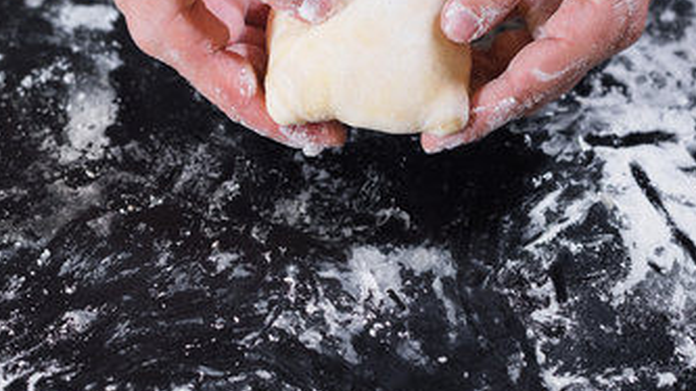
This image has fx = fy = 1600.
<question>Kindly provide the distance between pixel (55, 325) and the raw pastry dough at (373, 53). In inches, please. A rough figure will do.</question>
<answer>8</answer>
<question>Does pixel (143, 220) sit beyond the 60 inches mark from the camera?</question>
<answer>No.</answer>
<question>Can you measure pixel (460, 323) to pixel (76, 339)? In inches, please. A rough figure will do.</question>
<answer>7</answer>
